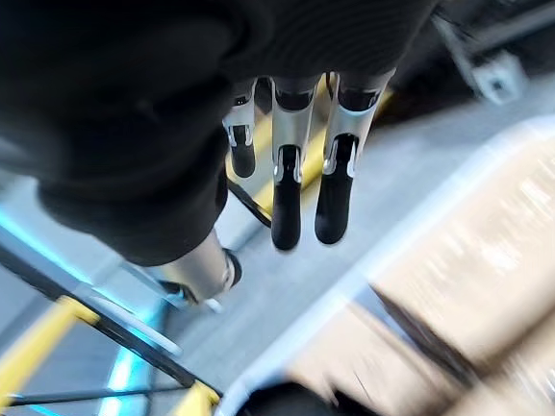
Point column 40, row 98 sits 1.7 inches from the camera.
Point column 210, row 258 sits 4.5 inches from the camera.
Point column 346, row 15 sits 2.3 inches from the camera.
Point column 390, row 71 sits 3.3 inches from the camera.
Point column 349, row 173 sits 4.9 inches from the camera.
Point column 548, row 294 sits 8.6 inches from the camera.
